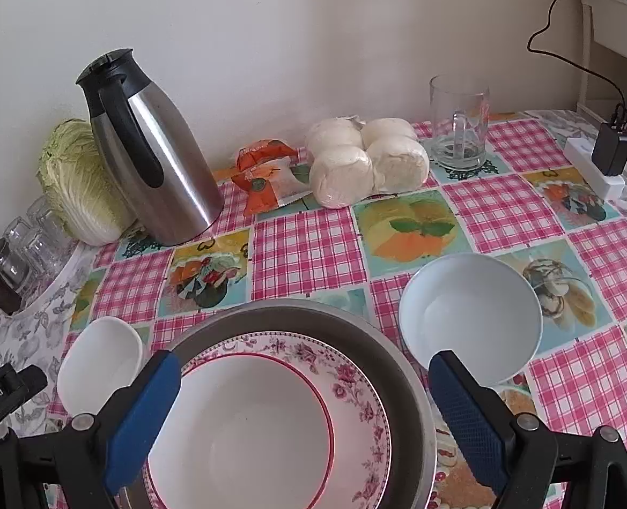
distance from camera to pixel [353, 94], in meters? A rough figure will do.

0.52 meters

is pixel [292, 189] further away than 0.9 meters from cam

nope

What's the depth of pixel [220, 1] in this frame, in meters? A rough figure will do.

0.37 meters

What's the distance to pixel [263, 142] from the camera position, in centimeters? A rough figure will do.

49 centimeters

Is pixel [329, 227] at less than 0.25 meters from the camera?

nope

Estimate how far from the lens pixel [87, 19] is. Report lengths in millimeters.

335 millimeters

